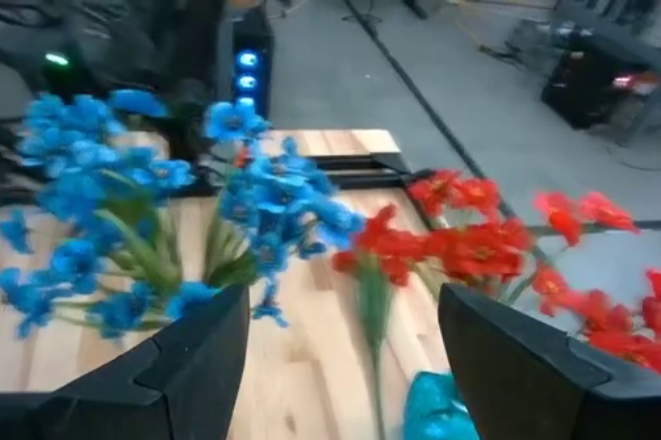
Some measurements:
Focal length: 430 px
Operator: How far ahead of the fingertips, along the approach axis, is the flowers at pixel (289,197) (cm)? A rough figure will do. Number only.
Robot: 15
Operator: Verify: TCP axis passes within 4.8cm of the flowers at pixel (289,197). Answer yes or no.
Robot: yes
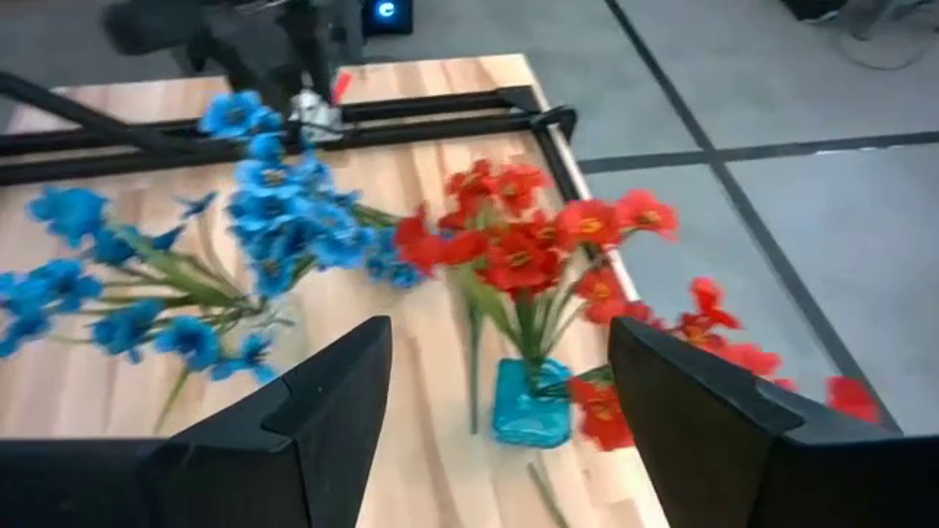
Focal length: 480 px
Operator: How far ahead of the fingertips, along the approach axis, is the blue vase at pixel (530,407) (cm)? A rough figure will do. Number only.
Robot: 24
